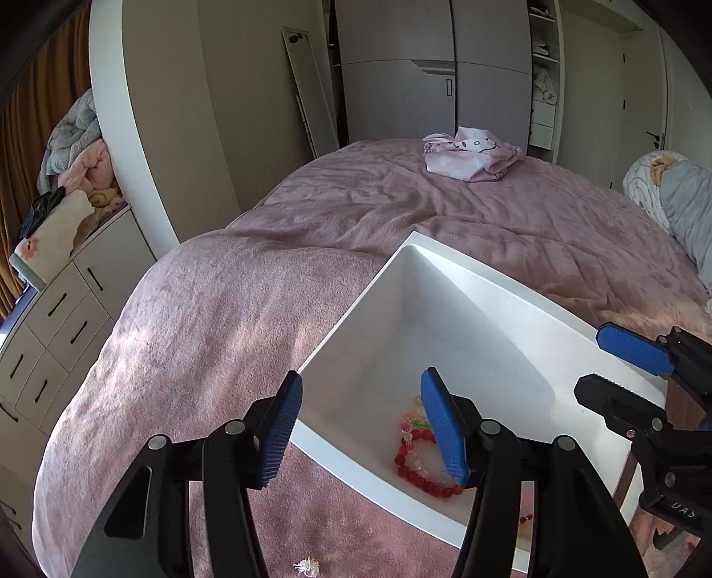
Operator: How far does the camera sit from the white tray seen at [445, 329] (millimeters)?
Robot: 274
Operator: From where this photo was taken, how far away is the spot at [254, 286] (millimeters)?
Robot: 319
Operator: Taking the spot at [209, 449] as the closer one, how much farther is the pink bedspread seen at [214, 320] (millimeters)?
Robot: 228
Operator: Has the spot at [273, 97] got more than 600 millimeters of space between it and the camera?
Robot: Yes.
